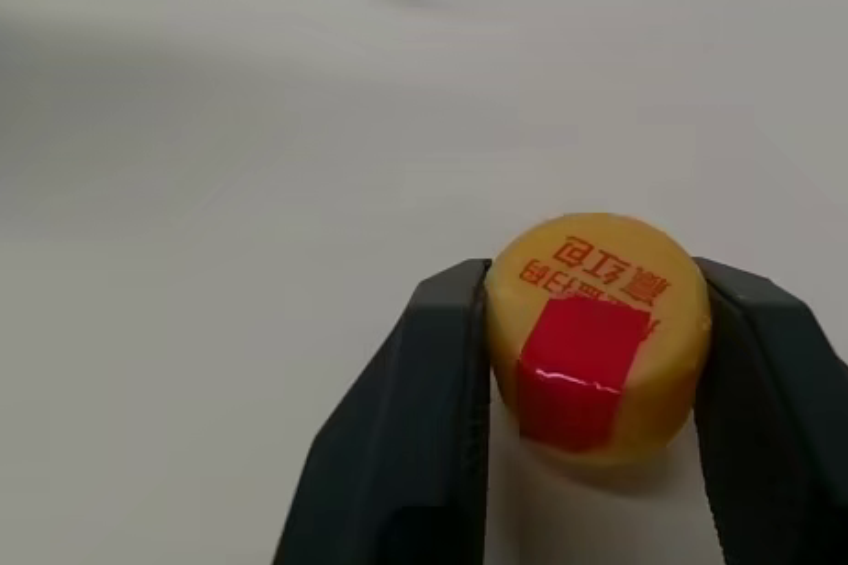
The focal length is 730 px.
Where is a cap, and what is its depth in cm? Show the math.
Pixel: (597, 336)
Endpoints: (598, 213), (598, 463)
Size in pixels = 463 - 213 = 250 px
True size ~ 3.0 cm
Depth = focal length * true size / size in pixels = 730 * 3.0 / 250 = 8.8 cm
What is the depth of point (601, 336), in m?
0.081
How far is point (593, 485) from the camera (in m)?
0.090
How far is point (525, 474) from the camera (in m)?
0.092
